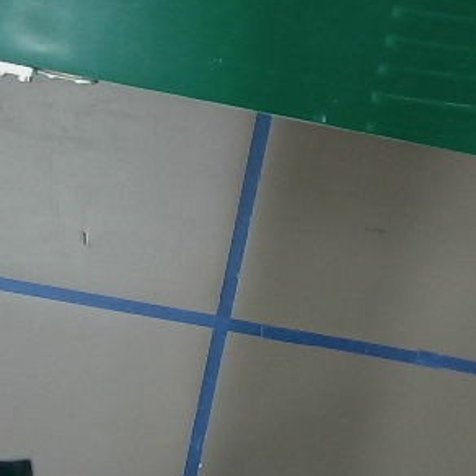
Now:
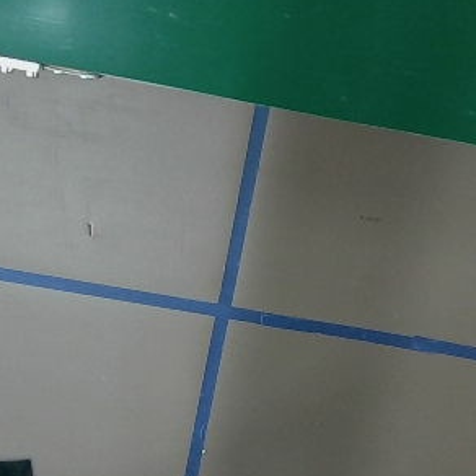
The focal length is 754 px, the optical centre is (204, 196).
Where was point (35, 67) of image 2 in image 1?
[27, 71]
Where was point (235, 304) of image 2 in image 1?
[234, 315]
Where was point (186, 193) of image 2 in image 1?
[184, 201]
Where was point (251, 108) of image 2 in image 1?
[252, 116]
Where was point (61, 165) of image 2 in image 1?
[55, 171]
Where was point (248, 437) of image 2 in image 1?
[246, 452]
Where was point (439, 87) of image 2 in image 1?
[449, 97]
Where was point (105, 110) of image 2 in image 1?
[101, 115]
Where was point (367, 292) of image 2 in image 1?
[370, 305]
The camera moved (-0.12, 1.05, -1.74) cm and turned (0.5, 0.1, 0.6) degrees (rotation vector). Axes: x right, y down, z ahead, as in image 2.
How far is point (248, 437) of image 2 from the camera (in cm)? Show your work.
In image 1: (246, 452)
Lens distortion: small
Corrected for the turn = (246, 452) rotated by (-0.5, -0.1, -0.6) degrees = (248, 459)
Parallax in y = 459 - 437 = 22 px
Pixels from centre = 459 - 196 = 263 px
Depth = (focal length · move down - pixels from centre · move ahead) / parallax = (754 · 1.05 - 263 · (-1.74)) / 22 = (791.7 - (-457.62)) / 22 = 1249.32 / 22 = 56.8 cm
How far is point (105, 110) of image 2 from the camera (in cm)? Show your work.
In image 1: (101, 115)
Lens distortion: small
Corrected for the turn = (101, 115) rotated by (-0.5, -0.1, -0.6) degrees = (99, 123)
Parallax in y = 123 - 110 = 13 px
Pixels from centre = 123 - 196 = -73 px
Depth = (focal length · move down - pixels from centre · move ahead) / parallax = (754 · 1.05 - (-73) · (-1.74)) / 13 = (791.7 - 127.02) / 13 = 664.68 / 13 = 51.1 cm
